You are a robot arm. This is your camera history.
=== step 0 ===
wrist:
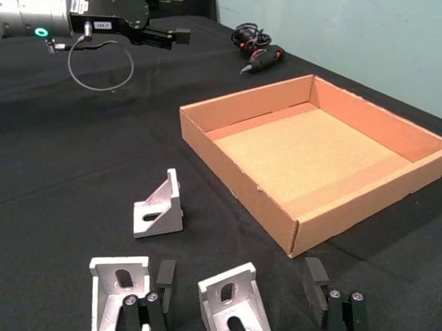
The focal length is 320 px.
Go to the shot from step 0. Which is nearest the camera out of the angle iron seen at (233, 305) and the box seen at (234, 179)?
The angle iron.
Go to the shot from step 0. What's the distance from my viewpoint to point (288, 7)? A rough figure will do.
97 centimeters.
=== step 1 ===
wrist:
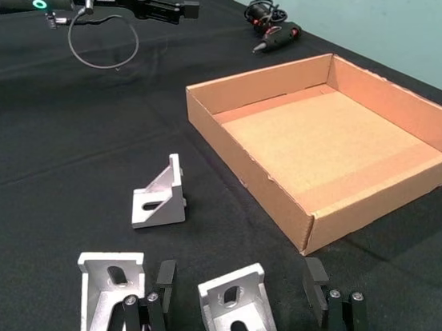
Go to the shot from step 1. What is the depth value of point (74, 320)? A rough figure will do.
19 centimeters.
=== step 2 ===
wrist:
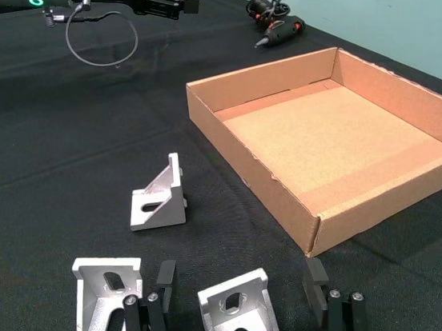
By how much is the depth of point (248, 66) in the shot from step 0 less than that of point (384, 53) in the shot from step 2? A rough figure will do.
24 centimeters.
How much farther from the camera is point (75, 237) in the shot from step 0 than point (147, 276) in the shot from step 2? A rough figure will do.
6 centimeters.
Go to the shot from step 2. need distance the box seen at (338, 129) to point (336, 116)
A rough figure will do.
3 centimeters.
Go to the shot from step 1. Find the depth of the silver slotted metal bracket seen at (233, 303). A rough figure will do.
18 centimeters.
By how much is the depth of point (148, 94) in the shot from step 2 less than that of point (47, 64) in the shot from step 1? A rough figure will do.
8 centimeters.
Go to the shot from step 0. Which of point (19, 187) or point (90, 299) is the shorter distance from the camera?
Point (90, 299).
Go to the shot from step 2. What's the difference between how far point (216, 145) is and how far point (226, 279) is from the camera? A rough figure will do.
9 centimeters.
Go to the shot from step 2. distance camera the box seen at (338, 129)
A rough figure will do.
32 centimeters.
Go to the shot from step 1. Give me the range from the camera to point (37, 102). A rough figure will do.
38 centimeters.
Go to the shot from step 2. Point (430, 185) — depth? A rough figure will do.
24 centimeters.
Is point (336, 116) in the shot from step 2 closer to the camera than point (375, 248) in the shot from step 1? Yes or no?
No.
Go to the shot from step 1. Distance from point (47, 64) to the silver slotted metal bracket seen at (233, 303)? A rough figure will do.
46 centimeters.
